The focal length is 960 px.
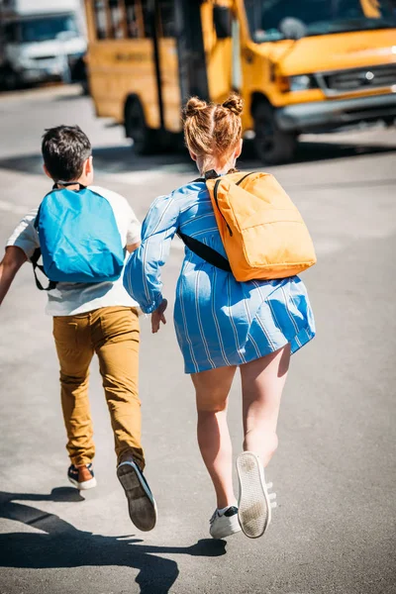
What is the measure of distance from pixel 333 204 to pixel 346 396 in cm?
536

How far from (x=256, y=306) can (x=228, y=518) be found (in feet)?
2.72

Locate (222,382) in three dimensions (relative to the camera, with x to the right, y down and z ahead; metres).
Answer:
(0.09, 0.31, 3.50)

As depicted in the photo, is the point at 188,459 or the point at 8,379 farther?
the point at 8,379

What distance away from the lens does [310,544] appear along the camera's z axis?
12.1 ft

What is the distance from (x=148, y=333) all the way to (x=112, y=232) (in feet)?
9.69

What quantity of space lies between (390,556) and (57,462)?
5.90ft

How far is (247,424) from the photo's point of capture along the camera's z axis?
11.4 ft

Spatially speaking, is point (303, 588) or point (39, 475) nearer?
point (303, 588)

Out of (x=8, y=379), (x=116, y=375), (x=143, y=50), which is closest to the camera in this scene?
(x=116, y=375)

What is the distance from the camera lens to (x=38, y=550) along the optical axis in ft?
12.4

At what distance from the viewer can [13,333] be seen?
22.4 feet

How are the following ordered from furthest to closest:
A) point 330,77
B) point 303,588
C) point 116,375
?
point 330,77 → point 116,375 → point 303,588

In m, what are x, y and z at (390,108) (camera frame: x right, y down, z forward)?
(2.63, -2.58, 13.09)

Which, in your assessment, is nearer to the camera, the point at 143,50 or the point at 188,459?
the point at 188,459

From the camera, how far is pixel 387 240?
869 cm

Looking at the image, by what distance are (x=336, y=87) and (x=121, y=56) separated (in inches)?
176

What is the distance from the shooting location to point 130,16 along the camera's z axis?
1534 centimetres

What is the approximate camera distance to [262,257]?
10.7 feet

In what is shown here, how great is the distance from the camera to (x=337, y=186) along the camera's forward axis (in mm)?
11398

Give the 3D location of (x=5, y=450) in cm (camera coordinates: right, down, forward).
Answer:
(-96, 77, 478)

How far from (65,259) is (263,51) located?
961cm

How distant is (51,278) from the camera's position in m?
3.87
